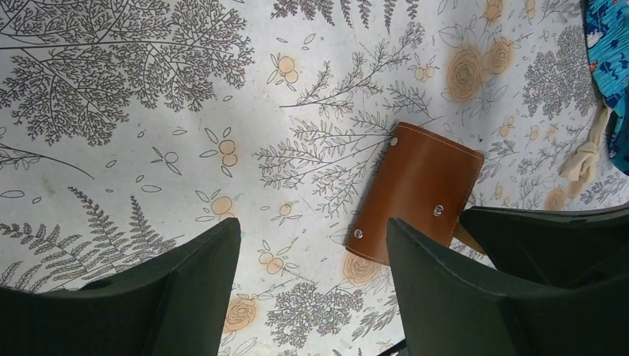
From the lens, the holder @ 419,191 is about 24.3cm away.
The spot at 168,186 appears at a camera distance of 19.1cm.
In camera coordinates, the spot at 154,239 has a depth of 19.5cm.
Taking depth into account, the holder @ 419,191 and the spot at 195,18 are 18.1cm apart.
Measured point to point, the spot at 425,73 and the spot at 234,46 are 14.2cm apart.
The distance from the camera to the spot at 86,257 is 18.2cm.
